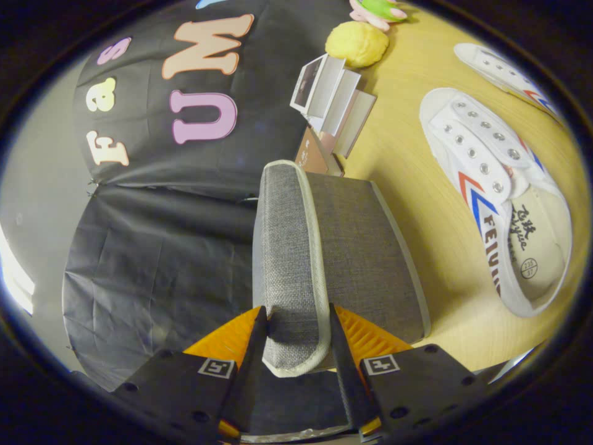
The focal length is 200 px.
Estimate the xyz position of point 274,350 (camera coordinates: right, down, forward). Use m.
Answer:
(-0.016, 0.105, 0.117)

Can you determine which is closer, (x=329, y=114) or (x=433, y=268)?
(x=433, y=268)

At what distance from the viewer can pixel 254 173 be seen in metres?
1.02

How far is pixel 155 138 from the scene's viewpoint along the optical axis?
769 mm

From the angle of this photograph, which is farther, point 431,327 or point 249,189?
point 249,189

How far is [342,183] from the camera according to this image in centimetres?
27.2

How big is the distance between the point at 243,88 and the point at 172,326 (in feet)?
3.70

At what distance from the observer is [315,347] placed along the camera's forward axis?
112 mm

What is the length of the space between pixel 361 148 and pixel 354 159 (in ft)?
0.10

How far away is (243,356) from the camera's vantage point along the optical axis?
0.247 ft

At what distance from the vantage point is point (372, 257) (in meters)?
0.20

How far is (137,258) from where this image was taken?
744 mm

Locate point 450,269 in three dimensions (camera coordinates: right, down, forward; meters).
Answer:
(0.168, 0.056, 0.168)

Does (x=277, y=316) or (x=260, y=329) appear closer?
(x=260, y=329)

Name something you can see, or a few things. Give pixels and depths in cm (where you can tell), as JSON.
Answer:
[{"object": "wooden table", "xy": [443, 259], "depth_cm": 18.1}, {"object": "green-and-pink toy", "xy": [381, 9]}, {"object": "grey fabric storage box", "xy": [359, 247], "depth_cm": 20.7}, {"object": "yellow soft toy", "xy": [356, 43]}, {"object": "white canvas shoe", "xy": [492, 185]}]

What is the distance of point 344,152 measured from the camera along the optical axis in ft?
1.30

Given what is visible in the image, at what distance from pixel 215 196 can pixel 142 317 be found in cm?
83.6

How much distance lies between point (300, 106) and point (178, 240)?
0.86m
